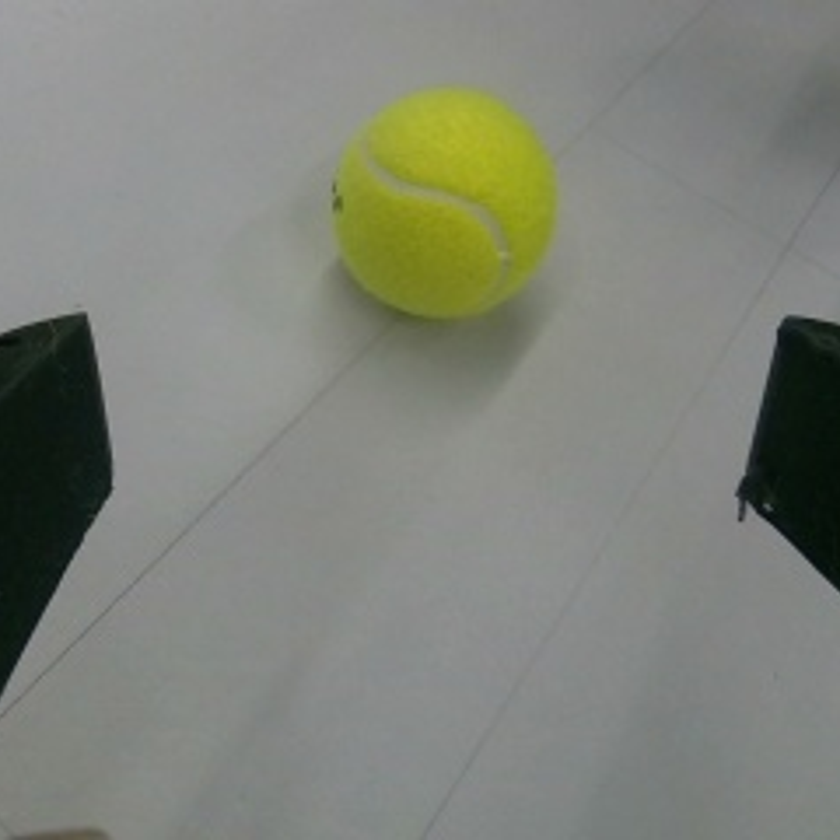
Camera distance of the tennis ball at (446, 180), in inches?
about 7.8 in

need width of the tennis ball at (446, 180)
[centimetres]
about 6.2 cm

